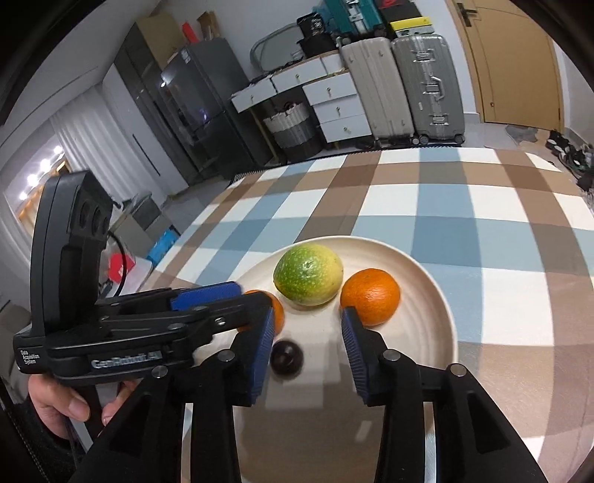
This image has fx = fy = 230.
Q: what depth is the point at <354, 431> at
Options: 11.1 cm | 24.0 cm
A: 11.1 cm
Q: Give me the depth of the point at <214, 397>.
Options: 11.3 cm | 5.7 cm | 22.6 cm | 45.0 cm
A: 5.7 cm
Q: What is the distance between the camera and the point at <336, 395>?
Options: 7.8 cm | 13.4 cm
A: 13.4 cm
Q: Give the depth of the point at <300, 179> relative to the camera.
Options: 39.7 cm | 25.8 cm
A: 39.7 cm
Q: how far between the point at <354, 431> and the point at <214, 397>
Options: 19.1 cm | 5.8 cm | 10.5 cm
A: 10.5 cm
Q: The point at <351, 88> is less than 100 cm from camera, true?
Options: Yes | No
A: No
